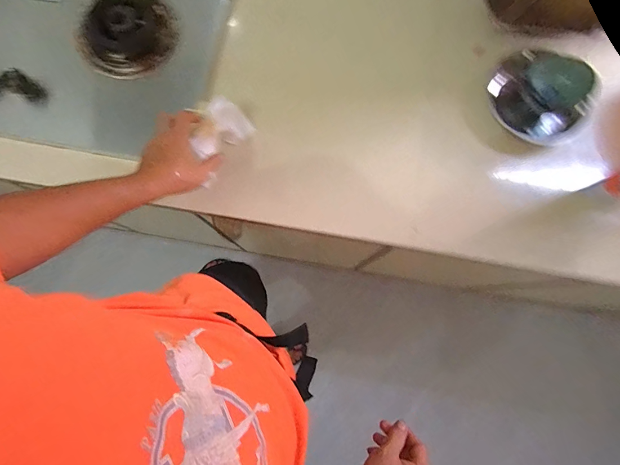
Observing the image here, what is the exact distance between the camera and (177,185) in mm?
495

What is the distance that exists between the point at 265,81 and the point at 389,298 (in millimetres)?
985

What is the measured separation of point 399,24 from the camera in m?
0.81

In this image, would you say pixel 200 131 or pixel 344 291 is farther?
pixel 344 291

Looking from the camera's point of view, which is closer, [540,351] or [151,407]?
[151,407]

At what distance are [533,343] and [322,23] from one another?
1377mm

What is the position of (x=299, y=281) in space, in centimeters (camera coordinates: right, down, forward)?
(-4.7, 21.6, 150.6)

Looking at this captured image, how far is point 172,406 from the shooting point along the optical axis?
0.24 metres

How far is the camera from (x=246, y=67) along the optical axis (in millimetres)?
913

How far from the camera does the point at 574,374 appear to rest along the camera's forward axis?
1.25 meters

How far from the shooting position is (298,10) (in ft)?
2.77

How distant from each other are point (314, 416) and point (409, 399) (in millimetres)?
352

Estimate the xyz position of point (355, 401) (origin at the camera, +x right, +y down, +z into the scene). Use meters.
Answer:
(0.171, 0.633, 1.284)

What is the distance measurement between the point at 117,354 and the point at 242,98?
0.84 meters

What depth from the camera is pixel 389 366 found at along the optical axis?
133.0 cm

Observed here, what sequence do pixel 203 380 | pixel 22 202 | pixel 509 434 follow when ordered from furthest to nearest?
1. pixel 509 434
2. pixel 22 202
3. pixel 203 380

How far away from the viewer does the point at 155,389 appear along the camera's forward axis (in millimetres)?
237

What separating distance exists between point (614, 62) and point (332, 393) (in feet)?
4.11

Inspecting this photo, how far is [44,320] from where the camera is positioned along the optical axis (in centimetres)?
22.4

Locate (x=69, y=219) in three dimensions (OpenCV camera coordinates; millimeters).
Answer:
(-294, -16, 419)

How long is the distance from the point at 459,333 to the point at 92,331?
1.33 m

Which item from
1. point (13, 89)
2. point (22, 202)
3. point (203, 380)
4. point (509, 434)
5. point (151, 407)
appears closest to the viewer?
point (151, 407)
